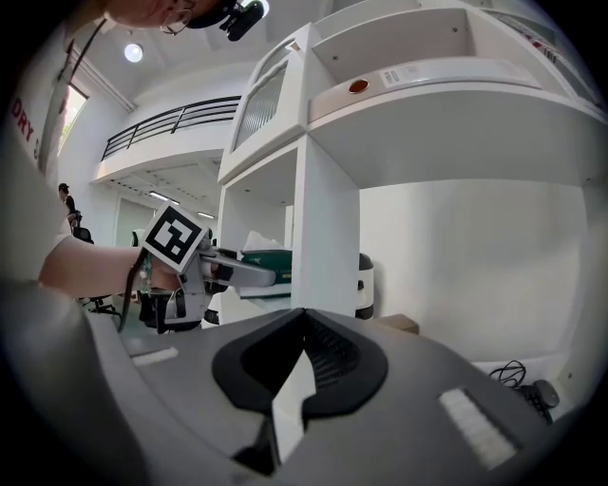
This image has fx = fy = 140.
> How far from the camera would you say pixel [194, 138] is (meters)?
1.565 m.
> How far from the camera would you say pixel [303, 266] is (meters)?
0.167 m.
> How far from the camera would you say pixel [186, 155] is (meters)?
1.637 m.
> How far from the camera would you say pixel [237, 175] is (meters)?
0.296 m.
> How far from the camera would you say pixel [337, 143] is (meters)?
0.189 m.
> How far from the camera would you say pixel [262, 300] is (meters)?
0.206 m.
